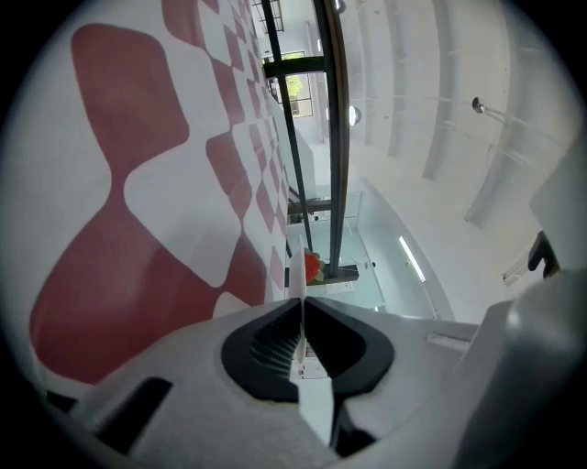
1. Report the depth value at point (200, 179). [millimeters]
126 millimeters.
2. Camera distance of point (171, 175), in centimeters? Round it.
9 centimeters.
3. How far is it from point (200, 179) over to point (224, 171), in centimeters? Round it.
5 centimeters.
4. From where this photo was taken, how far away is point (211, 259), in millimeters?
137 millimeters.
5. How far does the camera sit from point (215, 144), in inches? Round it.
6 inches.
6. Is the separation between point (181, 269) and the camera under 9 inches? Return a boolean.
True
